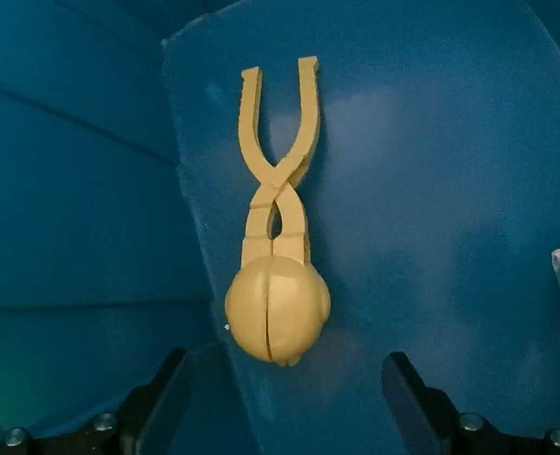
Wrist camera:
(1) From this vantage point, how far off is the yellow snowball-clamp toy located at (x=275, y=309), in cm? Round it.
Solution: Looks like 16 centimetres.
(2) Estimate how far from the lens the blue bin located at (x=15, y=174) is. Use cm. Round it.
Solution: Depth: 11 centimetres.
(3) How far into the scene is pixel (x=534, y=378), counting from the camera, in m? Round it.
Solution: It's 0.15 metres away.
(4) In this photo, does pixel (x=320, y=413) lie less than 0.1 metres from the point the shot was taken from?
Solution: No.
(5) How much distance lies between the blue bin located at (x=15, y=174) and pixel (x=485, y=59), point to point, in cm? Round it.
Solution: It comes to 28 centimetres.
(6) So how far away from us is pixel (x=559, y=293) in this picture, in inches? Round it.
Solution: Its depth is about 6 inches.
